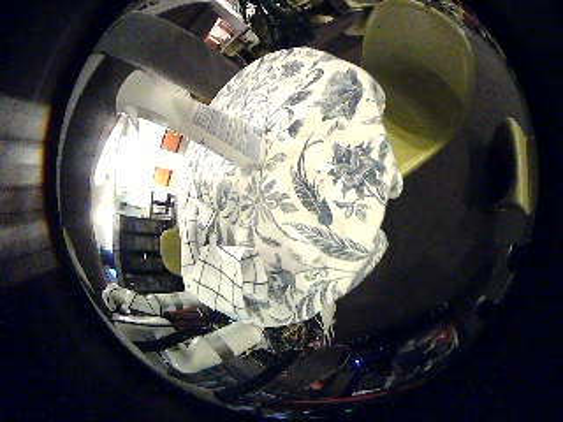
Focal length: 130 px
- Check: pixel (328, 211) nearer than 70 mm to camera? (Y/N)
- N
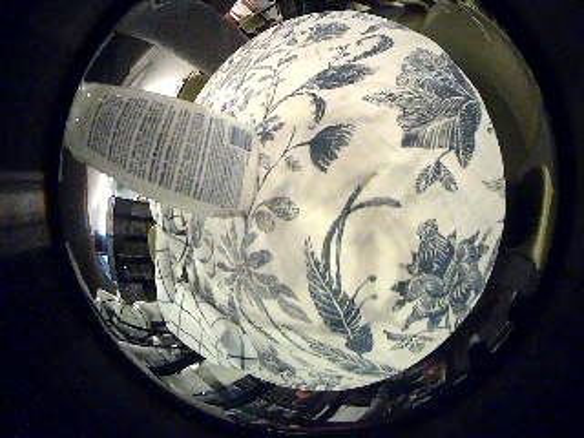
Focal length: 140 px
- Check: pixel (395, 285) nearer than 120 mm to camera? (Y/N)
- Y
